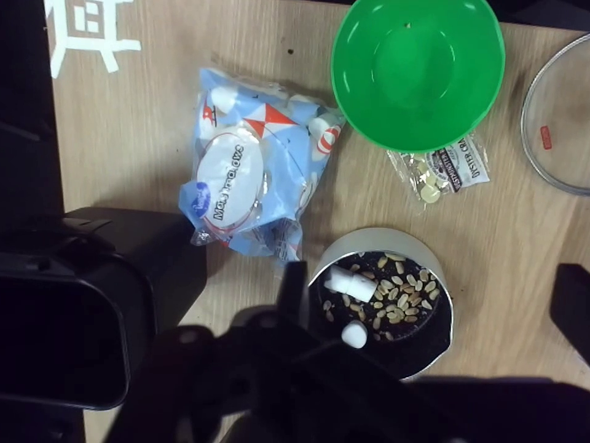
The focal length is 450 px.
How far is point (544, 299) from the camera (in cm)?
54.2
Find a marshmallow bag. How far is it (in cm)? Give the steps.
Position in the image: (266, 130)
Endpoints: (236, 250), (275, 84)
Size in pixels = √((275 - 236)² + (250 - 84)²) = 171 px
Actual size ≈ 18.0 cm
Distance from the camera = focal length · actual size / size in pixels = 450 · 18.0 / 171 = 47.4 cm
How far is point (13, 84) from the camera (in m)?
1.217
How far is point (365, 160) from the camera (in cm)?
51.0
